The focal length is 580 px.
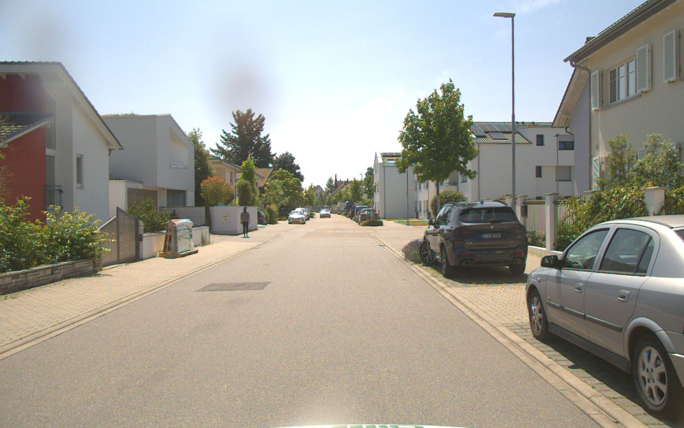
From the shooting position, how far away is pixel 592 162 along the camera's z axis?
20951mm

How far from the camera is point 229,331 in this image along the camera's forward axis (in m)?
7.66

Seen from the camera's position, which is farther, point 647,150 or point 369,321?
point 647,150

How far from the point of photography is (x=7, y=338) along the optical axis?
24.5ft

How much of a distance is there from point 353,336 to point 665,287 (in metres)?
3.84

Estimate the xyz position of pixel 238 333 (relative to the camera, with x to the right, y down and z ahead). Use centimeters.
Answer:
(-132, 145, 739)

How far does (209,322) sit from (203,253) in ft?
47.2

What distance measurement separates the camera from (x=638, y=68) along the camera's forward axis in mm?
17410

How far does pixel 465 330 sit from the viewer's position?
7.56 meters

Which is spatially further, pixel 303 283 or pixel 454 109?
pixel 454 109

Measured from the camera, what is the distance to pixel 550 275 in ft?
21.4

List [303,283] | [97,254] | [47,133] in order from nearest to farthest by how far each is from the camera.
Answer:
[303,283], [97,254], [47,133]

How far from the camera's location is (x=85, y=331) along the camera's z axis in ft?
26.0

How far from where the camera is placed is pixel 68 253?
13872 millimetres

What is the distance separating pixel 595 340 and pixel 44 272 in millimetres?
10943

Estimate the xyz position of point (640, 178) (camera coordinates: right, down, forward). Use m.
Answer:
(7.07, -0.79, 13.62)

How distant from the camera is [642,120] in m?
17.6

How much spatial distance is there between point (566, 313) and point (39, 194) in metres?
19.7

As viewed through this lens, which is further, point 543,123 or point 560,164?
point 543,123

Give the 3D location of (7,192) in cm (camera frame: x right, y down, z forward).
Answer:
(-651, -40, 1131)

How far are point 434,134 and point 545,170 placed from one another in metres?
41.3

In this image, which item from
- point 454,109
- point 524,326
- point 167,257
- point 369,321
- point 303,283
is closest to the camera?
point 524,326

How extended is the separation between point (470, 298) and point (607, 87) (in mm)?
13220
